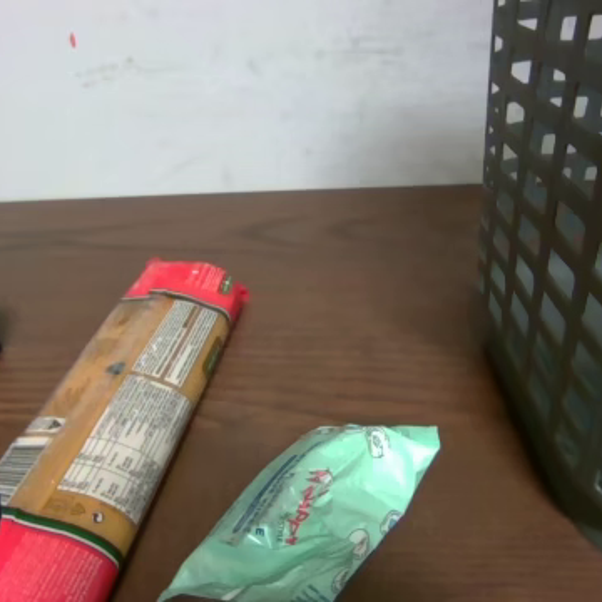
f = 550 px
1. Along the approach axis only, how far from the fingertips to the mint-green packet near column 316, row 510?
roughly 9.2 centimetres
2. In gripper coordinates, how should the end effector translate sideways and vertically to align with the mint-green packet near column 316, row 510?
right 2.6 centimetres / down 10.4 centimetres
